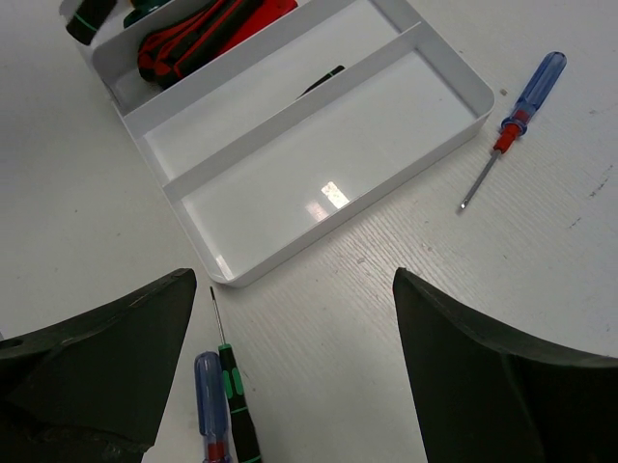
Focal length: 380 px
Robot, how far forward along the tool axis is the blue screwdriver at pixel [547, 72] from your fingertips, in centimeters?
Roughly 22.8 centimeters.
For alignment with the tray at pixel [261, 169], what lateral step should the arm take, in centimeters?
Just about 3.8 centimeters left.
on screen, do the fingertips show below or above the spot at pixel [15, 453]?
In the image, the fingertips are above the spot at pixel [15, 453].
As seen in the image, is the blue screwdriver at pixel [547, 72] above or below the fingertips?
The blue screwdriver at pixel [547, 72] appears above the fingertips in the image.
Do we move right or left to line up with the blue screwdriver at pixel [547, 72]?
I'd say right.
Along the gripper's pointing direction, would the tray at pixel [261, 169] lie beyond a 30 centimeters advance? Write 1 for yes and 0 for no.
0
